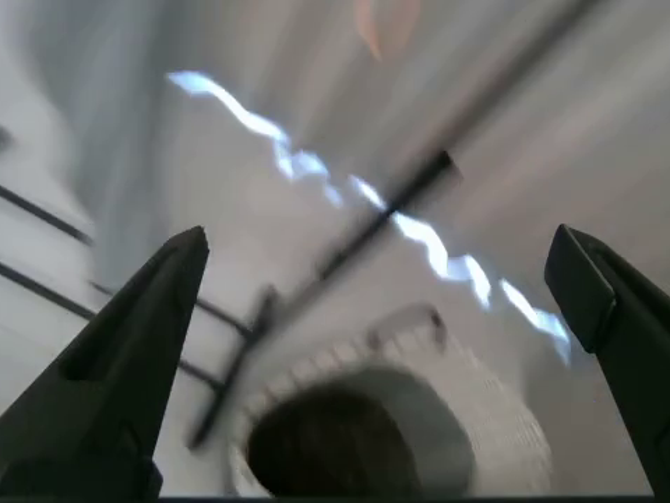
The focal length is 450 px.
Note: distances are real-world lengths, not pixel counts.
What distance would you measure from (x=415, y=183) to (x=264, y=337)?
669 mm

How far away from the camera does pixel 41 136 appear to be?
104.8cm

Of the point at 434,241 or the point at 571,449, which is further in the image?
the point at 434,241

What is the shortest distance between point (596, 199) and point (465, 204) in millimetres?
340

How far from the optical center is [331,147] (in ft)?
4.30

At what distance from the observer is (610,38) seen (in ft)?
2.90

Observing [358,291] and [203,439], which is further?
[358,291]

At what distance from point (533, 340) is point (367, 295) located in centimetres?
65.2

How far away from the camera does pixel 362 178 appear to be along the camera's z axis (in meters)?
1.35

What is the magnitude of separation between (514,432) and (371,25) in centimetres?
90.7

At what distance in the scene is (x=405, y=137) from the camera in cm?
120.3

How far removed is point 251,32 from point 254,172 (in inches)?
14.36

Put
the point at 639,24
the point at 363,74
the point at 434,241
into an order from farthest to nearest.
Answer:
the point at 434,241
the point at 363,74
the point at 639,24

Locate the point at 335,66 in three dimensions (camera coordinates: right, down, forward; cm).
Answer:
(0.2, -47.3, 114.3)

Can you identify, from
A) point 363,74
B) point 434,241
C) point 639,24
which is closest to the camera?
point 639,24

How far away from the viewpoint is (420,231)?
144.5 cm

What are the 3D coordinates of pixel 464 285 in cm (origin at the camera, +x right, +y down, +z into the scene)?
(42.3, 11.1, 146.6)

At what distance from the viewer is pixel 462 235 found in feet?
4.56

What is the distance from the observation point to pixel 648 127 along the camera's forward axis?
96.6 centimetres

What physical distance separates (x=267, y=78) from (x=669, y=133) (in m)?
1.00

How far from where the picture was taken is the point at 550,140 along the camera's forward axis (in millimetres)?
1080

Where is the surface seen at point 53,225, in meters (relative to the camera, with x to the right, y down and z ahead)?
(-0.605, -0.056, 0.969)

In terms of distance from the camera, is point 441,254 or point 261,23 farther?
point 441,254
